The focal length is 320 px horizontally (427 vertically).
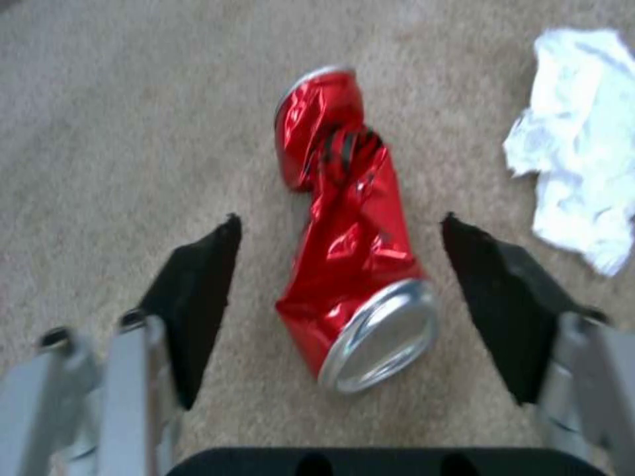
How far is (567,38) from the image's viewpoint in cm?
19.0

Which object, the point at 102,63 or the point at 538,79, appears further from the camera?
the point at 102,63

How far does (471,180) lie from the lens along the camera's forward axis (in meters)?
0.177

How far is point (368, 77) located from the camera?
0.219m

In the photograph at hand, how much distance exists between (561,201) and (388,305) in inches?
4.17

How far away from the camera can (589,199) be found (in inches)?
6.11

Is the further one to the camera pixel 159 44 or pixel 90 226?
pixel 159 44

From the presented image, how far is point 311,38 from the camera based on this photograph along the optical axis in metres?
0.244

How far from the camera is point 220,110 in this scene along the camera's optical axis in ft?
0.755

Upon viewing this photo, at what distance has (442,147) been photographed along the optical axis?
0.618 feet

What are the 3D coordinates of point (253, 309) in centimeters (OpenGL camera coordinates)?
(-3.4, -2.7, -16.7)

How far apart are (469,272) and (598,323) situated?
0.040 m

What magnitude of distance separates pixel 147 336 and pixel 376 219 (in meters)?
0.101

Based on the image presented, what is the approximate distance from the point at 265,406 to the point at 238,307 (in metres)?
0.041

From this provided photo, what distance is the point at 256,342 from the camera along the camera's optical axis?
16.0cm

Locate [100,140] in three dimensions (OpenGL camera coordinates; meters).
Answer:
(-0.160, 0.054, -0.234)

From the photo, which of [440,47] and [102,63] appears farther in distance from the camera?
[102,63]
